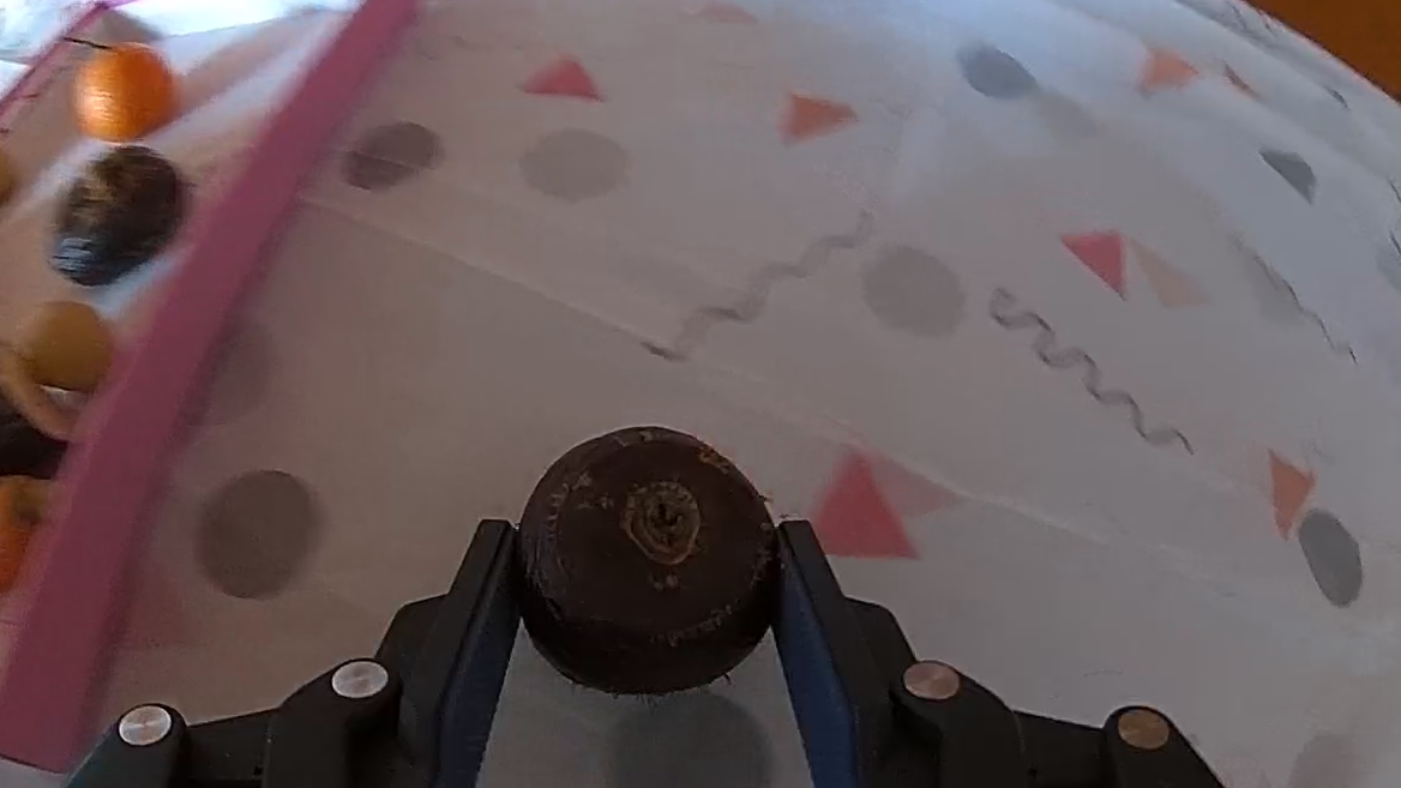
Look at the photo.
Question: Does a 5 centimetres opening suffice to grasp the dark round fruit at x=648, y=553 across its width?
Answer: Yep.

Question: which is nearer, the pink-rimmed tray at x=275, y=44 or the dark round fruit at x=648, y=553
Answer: The dark round fruit.

